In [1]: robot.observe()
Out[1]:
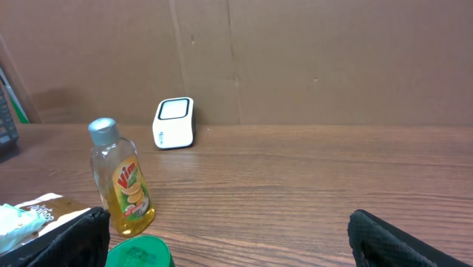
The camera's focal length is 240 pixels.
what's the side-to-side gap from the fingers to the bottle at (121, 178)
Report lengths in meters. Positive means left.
0.14
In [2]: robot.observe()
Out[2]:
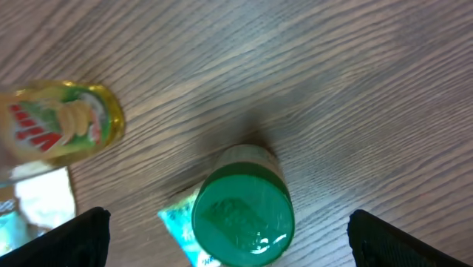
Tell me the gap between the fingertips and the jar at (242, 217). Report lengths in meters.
0.06
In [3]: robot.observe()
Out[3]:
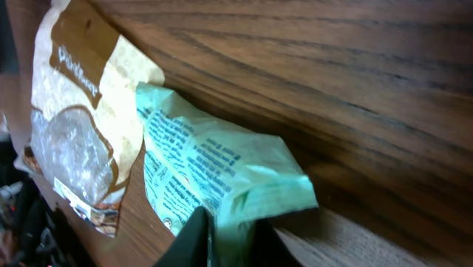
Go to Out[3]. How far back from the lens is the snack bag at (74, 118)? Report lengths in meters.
0.20
